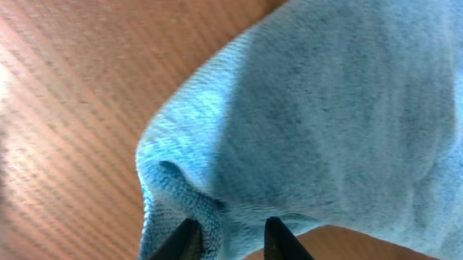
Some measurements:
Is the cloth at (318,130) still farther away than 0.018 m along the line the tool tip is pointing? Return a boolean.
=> True
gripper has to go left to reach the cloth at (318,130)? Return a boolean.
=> False
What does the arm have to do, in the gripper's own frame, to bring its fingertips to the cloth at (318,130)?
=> 0.035 m right, 0.030 m up, 0.028 m forward
